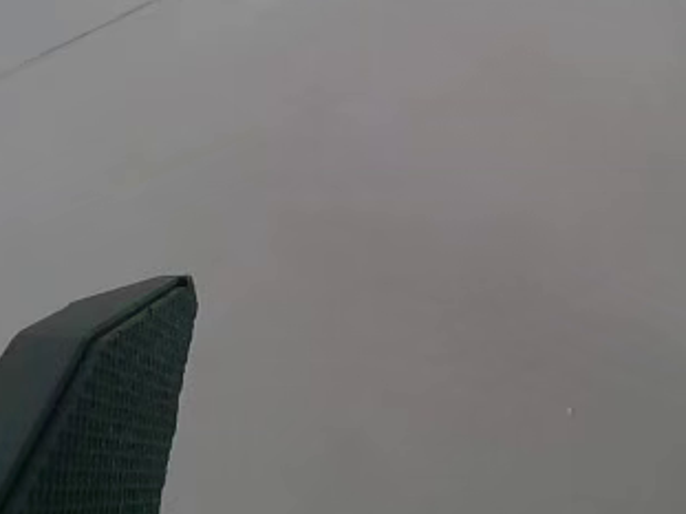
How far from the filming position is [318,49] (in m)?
0.318

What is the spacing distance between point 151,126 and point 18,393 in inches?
8.90

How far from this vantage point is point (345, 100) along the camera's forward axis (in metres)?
0.298

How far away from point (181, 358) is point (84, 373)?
0.095 ft

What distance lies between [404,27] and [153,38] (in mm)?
93

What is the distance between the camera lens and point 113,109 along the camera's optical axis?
0.293 metres

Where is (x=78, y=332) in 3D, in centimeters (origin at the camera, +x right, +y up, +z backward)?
(-2.3, -0.7, -7.9)

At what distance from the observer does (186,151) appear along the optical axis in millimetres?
279

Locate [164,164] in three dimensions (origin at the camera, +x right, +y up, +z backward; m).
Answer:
(-0.055, 0.029, -0.274)

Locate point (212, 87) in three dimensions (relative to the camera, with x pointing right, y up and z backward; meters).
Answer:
(-0.044, 0.058, -0.302)

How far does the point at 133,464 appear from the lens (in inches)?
3.28

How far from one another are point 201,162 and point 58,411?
212mm

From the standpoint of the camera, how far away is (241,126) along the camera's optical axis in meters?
0.288

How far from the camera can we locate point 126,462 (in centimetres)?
8.1

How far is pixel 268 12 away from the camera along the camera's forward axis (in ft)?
1.100

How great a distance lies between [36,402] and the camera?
69 mm
